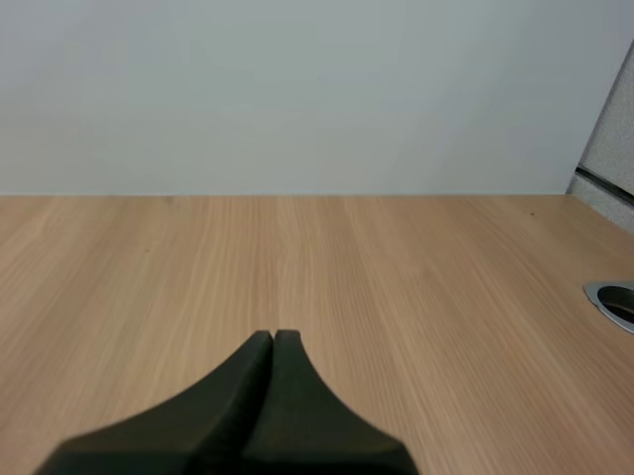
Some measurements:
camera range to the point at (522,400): 10.1 in
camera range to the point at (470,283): 14.2 in
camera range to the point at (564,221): 18.8 in
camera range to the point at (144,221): 16.5 in
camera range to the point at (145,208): 17.4 in
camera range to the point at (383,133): 18.2 in
